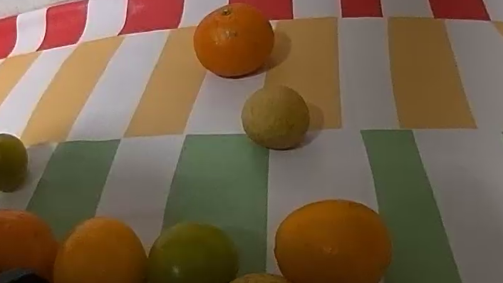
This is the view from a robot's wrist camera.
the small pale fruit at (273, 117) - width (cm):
2.8
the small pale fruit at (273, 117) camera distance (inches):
6.8
